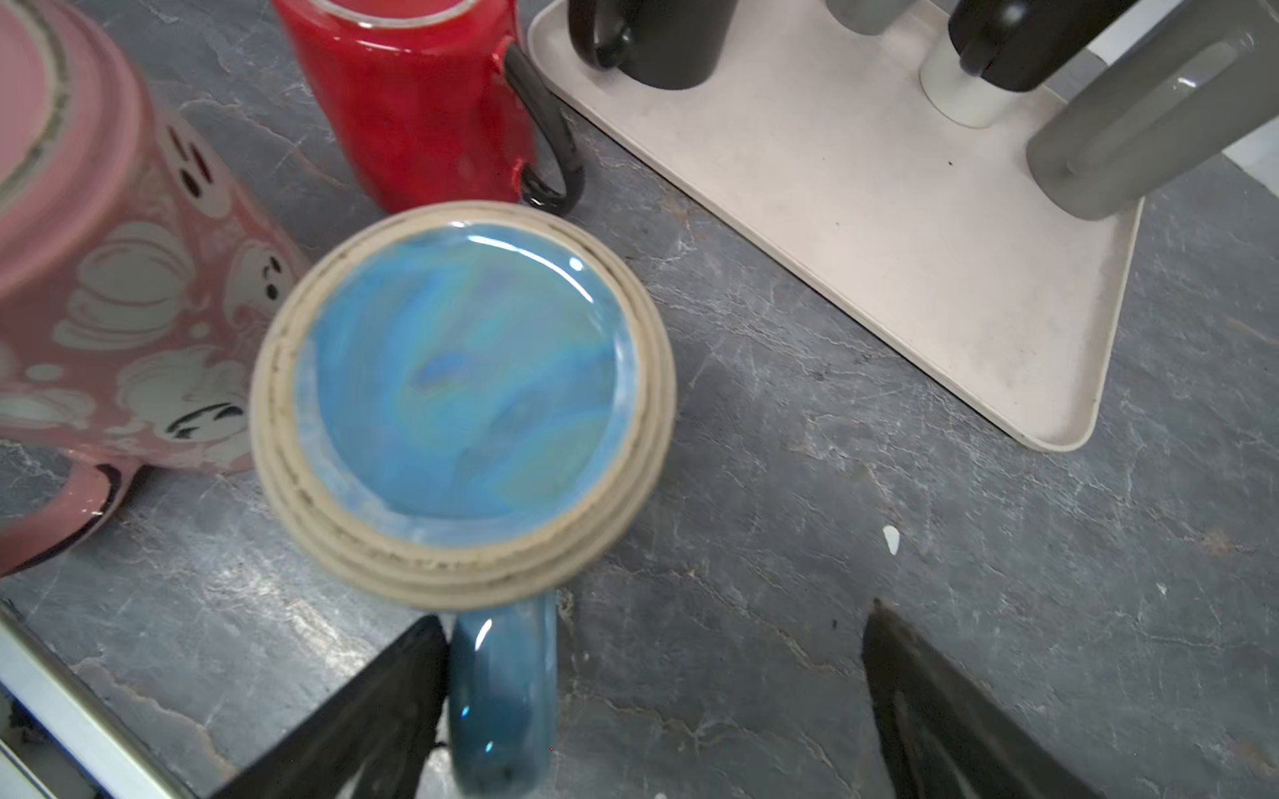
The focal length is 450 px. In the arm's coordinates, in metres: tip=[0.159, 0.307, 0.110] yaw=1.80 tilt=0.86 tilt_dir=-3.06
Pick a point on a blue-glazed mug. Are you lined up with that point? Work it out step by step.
Blue-glazed mug: at (463, 397)
Spot straight below the gripper: (611, 613)
Offset right in the picture ≈ -0.041 m
Offset up in the picture ≈ 0.043 m
Picture right, in the arm's axes = (cos(yaw), sin(yaw)) = (cos(1.80), sin(1.80)) = (-0.227, 0.974)
Picture up, in the arm's axes = (-sin(yaw), cos(yaw)) = (-0.974, -0.227)
Move = offset right × picture right + offset up × picture up = -0.041 × (-0.227, 0.974) + 0.043 × (-0.974, -0.227) = (-0.033, -0.050) m
New position = tip + move = (0.159, 0.307) + (-0.033, -0.050) = (0.126, 0.257) m
Length of the move = √((-0.033)² + (-0.050)²) = 0.060 m
Lined up (within 0.02 m)? 0.060 ≥ 0.02, so no
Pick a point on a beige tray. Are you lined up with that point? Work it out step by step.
Beige tray: at (894, 204)
Spot straight below the gripper: (611, 613)
Offset right in the picture ≈ 0.174 m
Offset up in the picture ≈ 0.225 m
Picture right, in the arm's axes = (cos(yaw), sin(yaw)) = (cos(1.80), sin(1.80)) = (-0.227, 0.974)
Picture up, in the arm's axes = (-sin(yaw), cos(yaw)) = (-0.974, -0.227)
Move = offset right × picture right + offset up × picture up = 0.174 × (-0.227, 0.974) + 0.225 × (-0.974, -0.227) = (-0.259, 0.118) m
New position = tip + move = (0.159, 0.307) + (-0.259, 0.118) = (-0.100, 0.425) m
Length of the move = √((-0.259)² + 0.118²) = 0.285 m
Lined up (within 0.02 m)? 0.285 ≥ 0.02, so no
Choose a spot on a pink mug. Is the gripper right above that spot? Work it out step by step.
Pink mug: at (148, 267)
Spot straight below the gripper: (611, 613)
Offset right in the picture ≈ -0.112 m
Offset up in the picture ≈ 0.068 m
Picture right, in the arm's axes = (cos(yaw), sin(yaw)) = (cos(1.80), sin(1.80)) = (-0.227, 0.974)
Picture up, in the arm's axes = (-sin(yaw), cos(yaw)) = (-0.974, -0.227)
Move = offset right × picture right + offset up × picture up = -0.112 × (-0.227, 0.974) + 0.068 × (-0.974, -0.227) = (-0.041, -0.125) m
New position = tip + move = (0.159, 0.307) + (-0.041, -0.125) = (0.118, 0.182) m
Length of the move = √((-0.041)² + (-0.125)²) = 0.132 m
Lined up (within 0.02 m)? 0.132 ≥ 0.02, so no
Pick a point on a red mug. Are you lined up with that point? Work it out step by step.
Red mug: at (424, 78)
Spot straight below the gripper: (611, 613)
Offset right in the picture ≈ -0.081 m
Offset up in the picture ≈ 0.165 m
Picture right, in the arm's axes = (cos(yaw), sin(yaw)) = (cos(1.80), sin(1.80)) = (-0.227, 0.974)
Picture up, in the arm's axes = (-sin(yaw), cos(yaw)) = (-0.974, -0.227)
Move = offset right × picture right + offset up × picture up = -0.081 × (-0.227, 0.974) + 0.165 × (-0.974, -0.227) = (-0.142, -0.116) m
New position = tip + move = (0.159, 0.307) + (-0.142, -0.116) = (0.017, 0.191) m
Length of the move = √((-0.142)² + (-0.116)²) = 0.183 m
Lined up (within 0.02 m)? 0.183 ≥ 0.02, so no
